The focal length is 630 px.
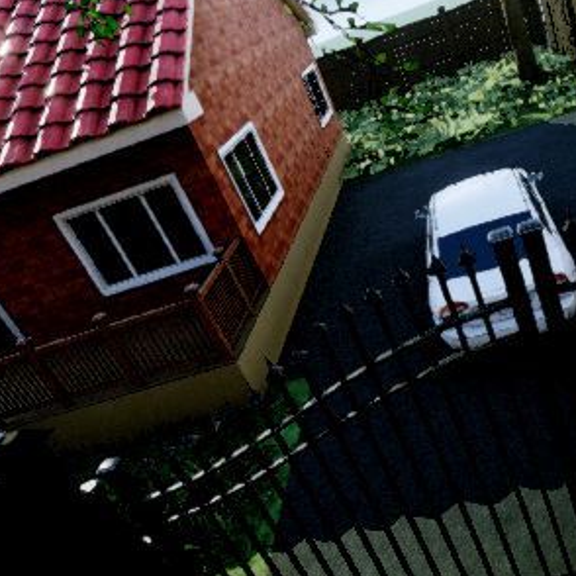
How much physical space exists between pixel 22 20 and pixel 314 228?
5872mm

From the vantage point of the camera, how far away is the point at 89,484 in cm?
460

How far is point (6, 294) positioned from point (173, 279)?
269cm

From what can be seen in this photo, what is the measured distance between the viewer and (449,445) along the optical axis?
20.3 feet

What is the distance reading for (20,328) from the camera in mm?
11146

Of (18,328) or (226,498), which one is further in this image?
(18,328)

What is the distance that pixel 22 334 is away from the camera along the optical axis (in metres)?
11.2

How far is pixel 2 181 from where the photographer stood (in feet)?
30.2

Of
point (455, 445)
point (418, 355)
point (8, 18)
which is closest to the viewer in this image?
point (455, 445)

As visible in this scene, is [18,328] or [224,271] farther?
[18,328]

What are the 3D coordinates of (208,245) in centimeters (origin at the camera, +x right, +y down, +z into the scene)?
(-107, -62, 976)

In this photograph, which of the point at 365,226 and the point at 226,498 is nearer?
the point at 226,498

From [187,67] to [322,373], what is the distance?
442cm

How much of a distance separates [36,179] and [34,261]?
181 centimetres

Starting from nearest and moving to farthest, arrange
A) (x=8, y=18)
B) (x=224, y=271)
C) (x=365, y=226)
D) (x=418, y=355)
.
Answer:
(x=418, y=355), (x=224, y=271), (x=8, y=18), (x=365, y=226)

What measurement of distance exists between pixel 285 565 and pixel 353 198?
10.3m

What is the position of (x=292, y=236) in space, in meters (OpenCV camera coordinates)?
(0.19, -0.93, 11.62)

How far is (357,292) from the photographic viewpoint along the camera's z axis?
10.2 m

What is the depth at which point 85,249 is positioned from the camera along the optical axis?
10.2 meters

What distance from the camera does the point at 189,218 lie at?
9662mm

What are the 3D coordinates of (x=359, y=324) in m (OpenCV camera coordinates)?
(1.12, 0.54, 9.25)

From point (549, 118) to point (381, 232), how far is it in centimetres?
580

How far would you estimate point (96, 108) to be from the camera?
887cm
